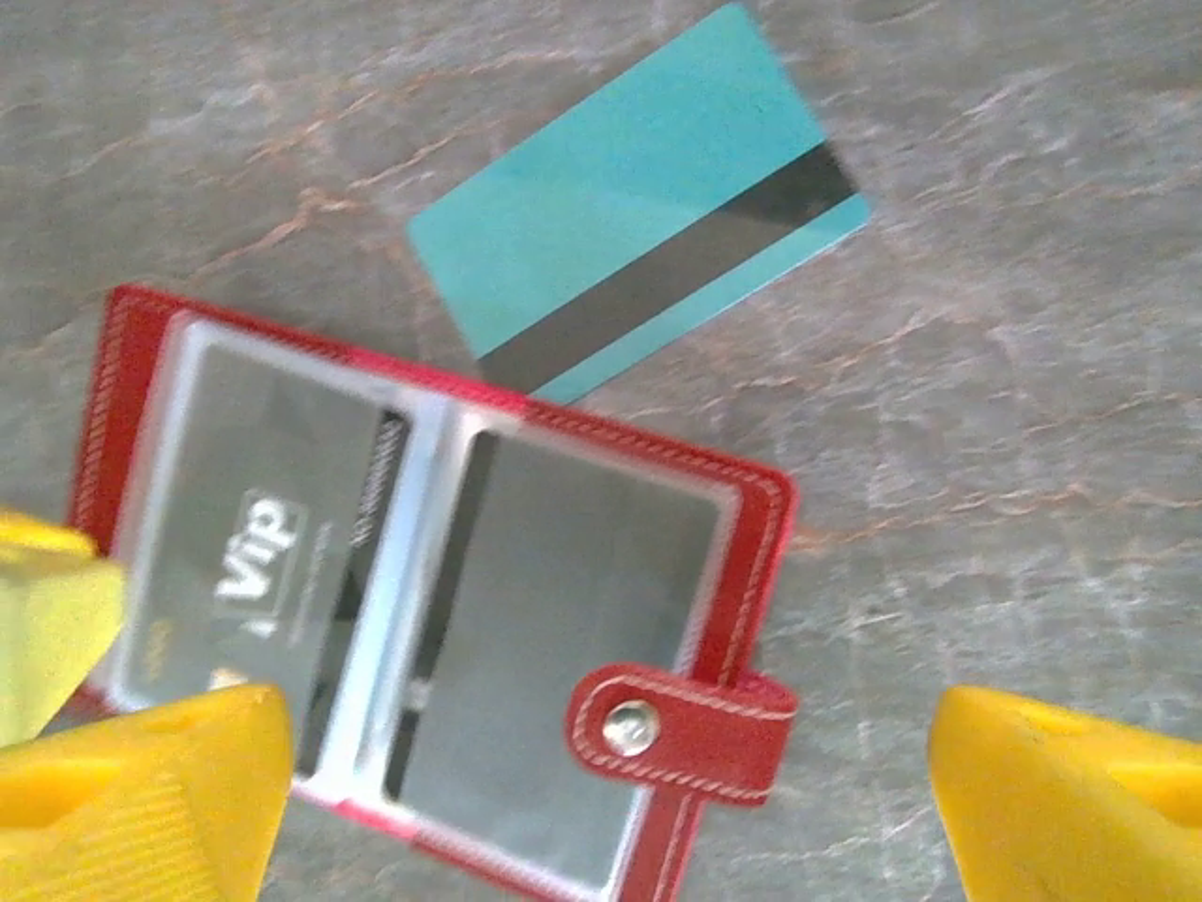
Q1. How wide does the hand have to open to take the teal credit card at (690, 183) in cm? Round it.
A1. 5

Q2. For this image, determine the depth of the grey VIP credit card at (260, 534). Give it in cm. Round it.
A2. 16

Q3. How far is it from the grey VIP credit card at (260, 534) over to the teal credit card at (690, 183) in cm? Round it.
A3. 12

Q4. What's the distance from my viewpoint to the teal credit card at (690, 183) in cm? Round it.
A4. 15

Q5. Tell me how long the teal credit card at (690, 183) is, end to end. Give it in cm. Round it.
A5. 8

